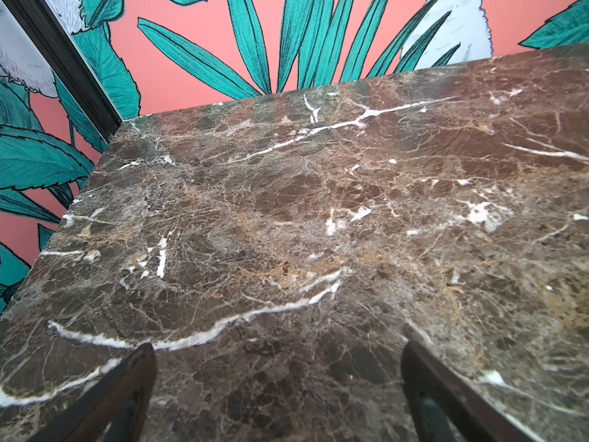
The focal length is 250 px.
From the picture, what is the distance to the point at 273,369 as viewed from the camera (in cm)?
15.3

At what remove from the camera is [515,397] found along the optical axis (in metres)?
0.137

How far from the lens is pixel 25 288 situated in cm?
20.2

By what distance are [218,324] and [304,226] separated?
98mm

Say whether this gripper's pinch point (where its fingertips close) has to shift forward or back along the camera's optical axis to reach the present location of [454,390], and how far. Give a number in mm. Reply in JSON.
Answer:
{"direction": "back", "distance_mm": 23}

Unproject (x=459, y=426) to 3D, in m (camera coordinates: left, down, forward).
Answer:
(-0.044, 0.052, 0.071)

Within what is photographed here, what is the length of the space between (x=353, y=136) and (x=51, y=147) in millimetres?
382

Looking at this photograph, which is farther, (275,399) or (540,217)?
(540,217)

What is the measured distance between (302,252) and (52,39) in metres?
0.416

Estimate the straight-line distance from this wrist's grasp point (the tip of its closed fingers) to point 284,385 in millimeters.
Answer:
67

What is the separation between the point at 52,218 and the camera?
0.958 ft

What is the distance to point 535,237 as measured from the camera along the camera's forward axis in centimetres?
18.9

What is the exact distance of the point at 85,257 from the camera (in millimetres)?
217

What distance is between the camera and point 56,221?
0.968 feet

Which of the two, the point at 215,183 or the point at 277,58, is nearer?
the point at 215,183

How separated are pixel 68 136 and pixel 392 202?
1.390 feet

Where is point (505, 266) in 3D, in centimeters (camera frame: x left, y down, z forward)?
(-14.4, 2.9, 17.9)

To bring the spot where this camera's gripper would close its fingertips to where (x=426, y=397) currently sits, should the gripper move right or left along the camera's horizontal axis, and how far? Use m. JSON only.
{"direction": "right", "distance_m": 0.049}

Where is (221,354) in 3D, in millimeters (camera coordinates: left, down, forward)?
(48, 81, 160)

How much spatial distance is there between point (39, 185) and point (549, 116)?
0.573 m

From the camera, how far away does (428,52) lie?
1.222 ft

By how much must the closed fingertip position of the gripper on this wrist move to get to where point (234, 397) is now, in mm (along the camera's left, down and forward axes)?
(30, 49, 50)

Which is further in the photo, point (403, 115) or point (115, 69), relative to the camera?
point (115, 69)

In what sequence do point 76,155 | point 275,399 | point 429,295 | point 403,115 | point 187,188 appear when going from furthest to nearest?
point 76,155, point 403,115, point 187,188, point 429,295, point 275,399

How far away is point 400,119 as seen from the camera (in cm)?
29.2

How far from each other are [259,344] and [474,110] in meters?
0.321

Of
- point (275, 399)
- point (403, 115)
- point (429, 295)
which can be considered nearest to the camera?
point (275, 399)
